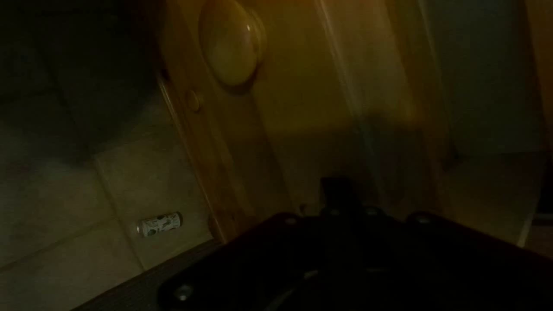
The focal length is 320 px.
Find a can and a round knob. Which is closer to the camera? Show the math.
Can: pixel (160, 224), depth ≈ 77.3 cm
Round knob: pixel (231, 45), depth ≈ 17.3 cm
Compare the depths: 17.3 < 77.3
Answer: round knob
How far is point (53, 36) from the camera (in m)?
0.682
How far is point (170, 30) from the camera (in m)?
0.599
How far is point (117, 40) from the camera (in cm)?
75.2
